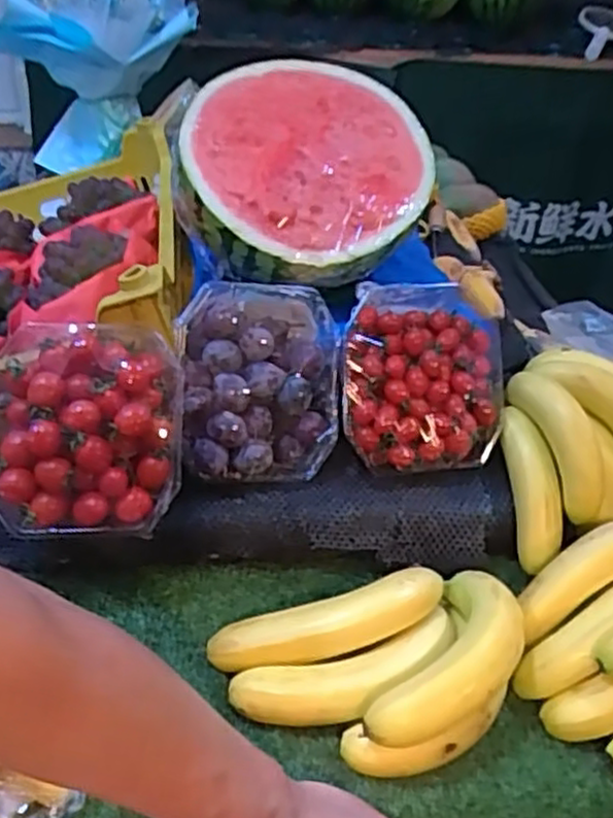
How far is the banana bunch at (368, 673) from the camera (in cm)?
51.6
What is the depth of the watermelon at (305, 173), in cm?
67.0
